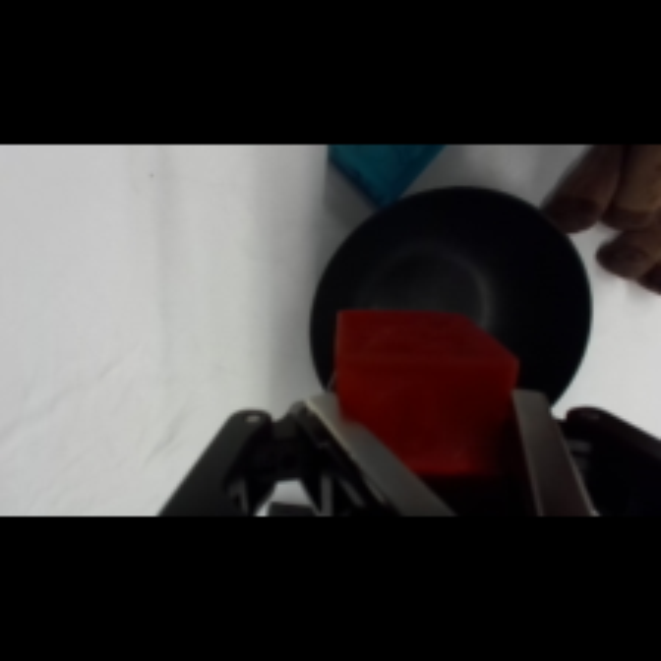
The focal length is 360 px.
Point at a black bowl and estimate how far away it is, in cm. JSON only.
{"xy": [491, 258], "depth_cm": 26.4}
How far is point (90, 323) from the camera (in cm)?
28.6
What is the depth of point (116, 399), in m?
0.301
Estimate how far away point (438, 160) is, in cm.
25.7
